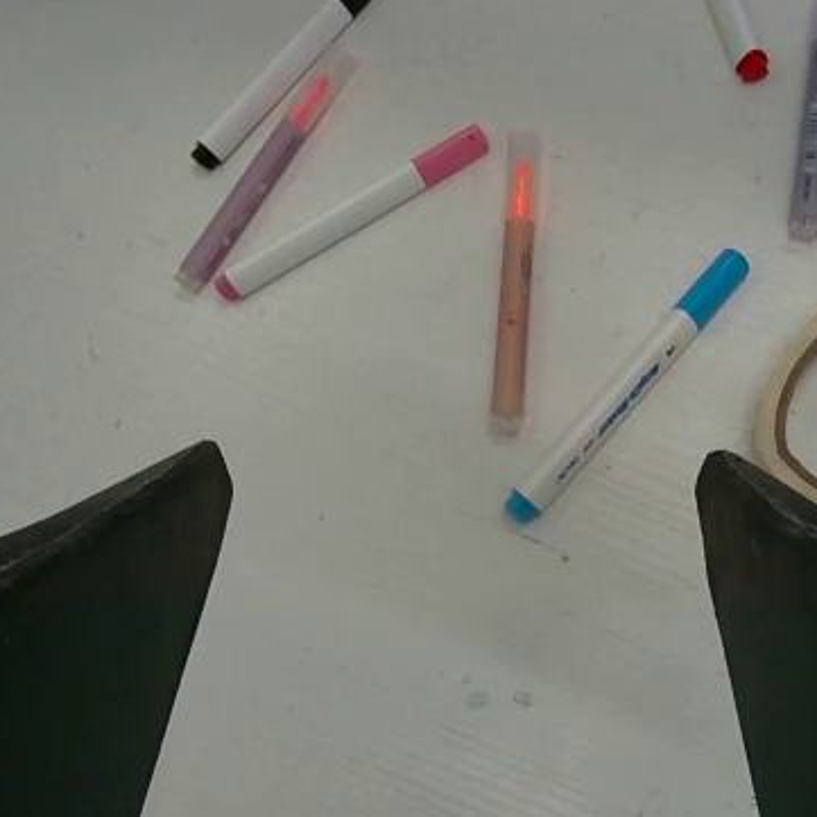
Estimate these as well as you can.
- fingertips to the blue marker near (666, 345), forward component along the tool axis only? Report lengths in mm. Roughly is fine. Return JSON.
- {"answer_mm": 123}
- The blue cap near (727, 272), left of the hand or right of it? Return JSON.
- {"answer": "right"}
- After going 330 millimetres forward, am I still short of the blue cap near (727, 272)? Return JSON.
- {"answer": false}
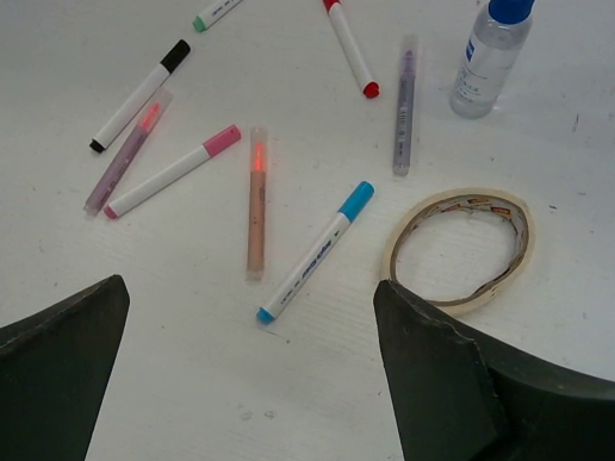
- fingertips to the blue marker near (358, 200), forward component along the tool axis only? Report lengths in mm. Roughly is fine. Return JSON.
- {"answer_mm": 147}
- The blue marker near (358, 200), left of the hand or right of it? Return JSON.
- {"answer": "right"}
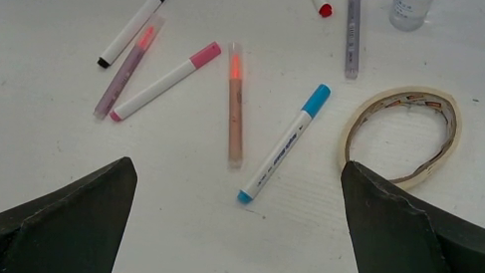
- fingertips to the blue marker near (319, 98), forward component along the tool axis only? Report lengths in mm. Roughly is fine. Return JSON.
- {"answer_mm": 151}
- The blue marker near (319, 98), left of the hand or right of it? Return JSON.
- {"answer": "right"}
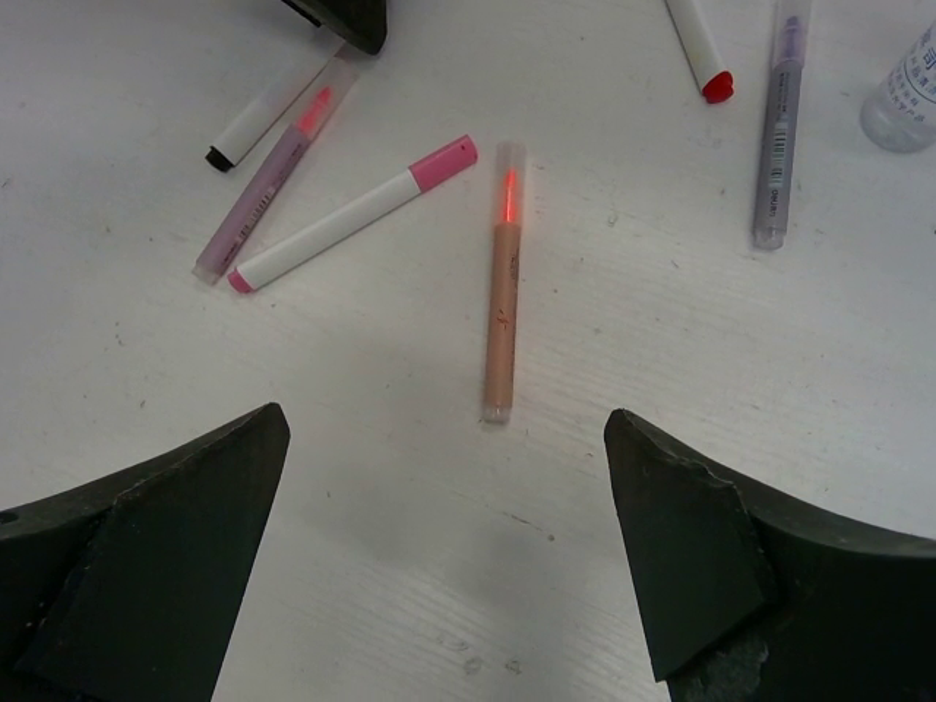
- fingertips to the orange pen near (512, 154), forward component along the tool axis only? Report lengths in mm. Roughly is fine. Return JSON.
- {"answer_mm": 142}
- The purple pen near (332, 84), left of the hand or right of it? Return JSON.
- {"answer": "left"}
